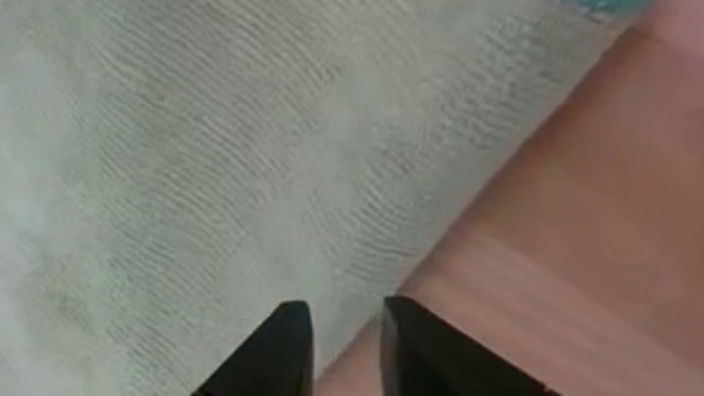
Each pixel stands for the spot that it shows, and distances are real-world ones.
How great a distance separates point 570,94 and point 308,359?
0.080 meters

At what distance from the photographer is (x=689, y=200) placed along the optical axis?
13.1 cm

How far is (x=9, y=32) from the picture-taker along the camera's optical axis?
0.212 metres

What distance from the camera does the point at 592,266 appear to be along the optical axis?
5.55 inches

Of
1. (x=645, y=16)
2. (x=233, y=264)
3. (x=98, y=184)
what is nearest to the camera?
(x=645, y=16)

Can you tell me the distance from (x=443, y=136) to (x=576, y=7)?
0.112ft

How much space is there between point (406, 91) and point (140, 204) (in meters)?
0.087

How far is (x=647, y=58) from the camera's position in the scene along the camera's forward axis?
0.131 meters

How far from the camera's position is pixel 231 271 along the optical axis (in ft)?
0.604

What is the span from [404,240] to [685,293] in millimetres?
54

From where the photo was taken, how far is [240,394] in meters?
0.072

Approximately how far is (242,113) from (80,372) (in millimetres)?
112

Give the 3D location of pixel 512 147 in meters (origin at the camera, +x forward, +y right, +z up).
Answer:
(0.143, 0.031, 0.010)

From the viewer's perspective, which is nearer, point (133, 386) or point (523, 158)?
point (523, 158)

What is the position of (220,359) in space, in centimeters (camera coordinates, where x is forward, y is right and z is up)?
(19.2, -3.6, -4.4)

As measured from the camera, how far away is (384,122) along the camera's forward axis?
15.5 cm

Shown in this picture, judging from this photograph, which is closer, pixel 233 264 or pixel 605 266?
pixel 605 266

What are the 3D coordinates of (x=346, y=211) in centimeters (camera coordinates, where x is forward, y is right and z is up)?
(16.4, -0.2, -0.3)

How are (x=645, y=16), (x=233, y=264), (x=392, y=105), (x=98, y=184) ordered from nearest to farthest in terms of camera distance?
(x=645, y=16) < (x=392, y=105) < (x=233, y=264) < (x=98, y=184)

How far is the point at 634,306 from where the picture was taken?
13.9 cm

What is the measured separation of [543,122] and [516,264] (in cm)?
2.9

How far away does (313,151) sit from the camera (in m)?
0.167

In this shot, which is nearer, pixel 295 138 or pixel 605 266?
pixel 605 266
